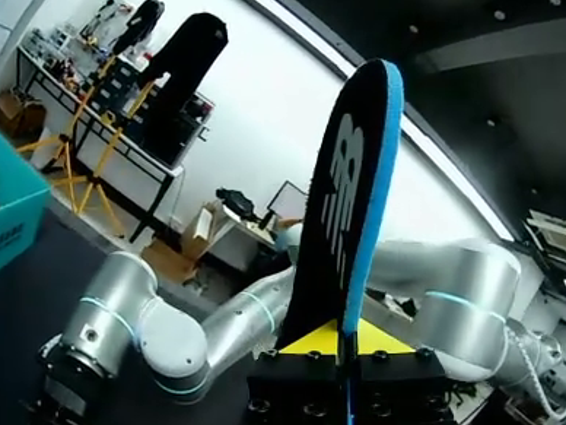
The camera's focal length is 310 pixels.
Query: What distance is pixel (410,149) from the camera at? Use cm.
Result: ~342.9 centimetres
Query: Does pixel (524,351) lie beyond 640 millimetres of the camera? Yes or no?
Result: no
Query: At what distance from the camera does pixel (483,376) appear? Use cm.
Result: ~30.4 centimetres
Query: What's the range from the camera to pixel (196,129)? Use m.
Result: ~2.569 metres
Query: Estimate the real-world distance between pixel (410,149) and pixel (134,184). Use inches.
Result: ~124.4 inches
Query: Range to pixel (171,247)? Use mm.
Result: ~2548 millimetres
